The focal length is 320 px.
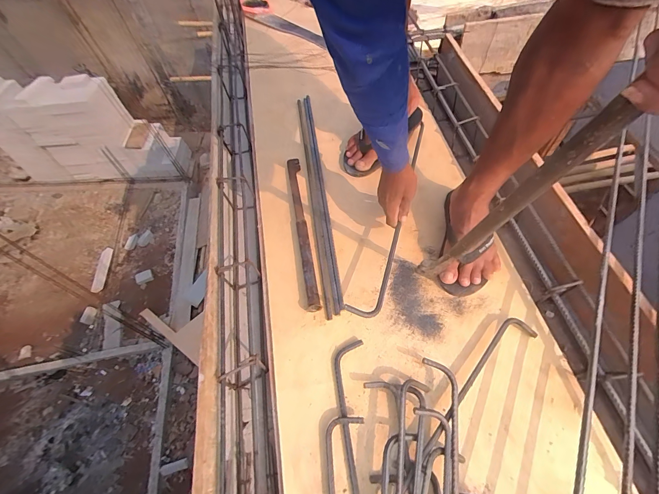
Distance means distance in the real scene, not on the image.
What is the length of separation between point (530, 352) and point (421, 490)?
0.997 ft

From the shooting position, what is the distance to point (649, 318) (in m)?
0.51

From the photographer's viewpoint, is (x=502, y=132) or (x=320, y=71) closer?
(x=502, y=132)

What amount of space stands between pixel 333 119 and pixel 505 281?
61.5 cm

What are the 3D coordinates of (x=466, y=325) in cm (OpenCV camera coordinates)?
(26.1, 14.9, 60.6)

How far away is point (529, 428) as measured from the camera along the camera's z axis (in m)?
0.51

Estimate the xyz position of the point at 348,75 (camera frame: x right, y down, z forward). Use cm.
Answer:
(2.7, -23.9, 44.3)

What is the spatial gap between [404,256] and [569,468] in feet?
1.42

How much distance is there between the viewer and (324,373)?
0.57 m

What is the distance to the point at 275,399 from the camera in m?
0.55

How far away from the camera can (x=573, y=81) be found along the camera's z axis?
44.6 cm

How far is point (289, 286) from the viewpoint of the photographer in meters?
0.66

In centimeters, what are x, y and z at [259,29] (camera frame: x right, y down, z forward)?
(-24.7, -77.3, 112.7)

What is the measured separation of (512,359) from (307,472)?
39.6 centimetres

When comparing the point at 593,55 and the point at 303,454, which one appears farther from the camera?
the point at 303,454

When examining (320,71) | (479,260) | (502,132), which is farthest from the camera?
(320,71)

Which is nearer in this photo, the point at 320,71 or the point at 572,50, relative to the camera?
the point at 572,50

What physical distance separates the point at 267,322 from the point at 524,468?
47.8cm

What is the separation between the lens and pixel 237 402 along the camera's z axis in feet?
1.90

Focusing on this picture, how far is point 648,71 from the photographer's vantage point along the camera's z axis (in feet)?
0.65

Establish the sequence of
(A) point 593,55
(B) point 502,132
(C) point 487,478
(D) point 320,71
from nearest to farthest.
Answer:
1. (A) point 593,55
2. (C) point 487,478
3. (B) point 502,132
4. (D) point 320,71

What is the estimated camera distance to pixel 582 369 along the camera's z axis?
2.028 feet

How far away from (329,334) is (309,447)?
185 mm
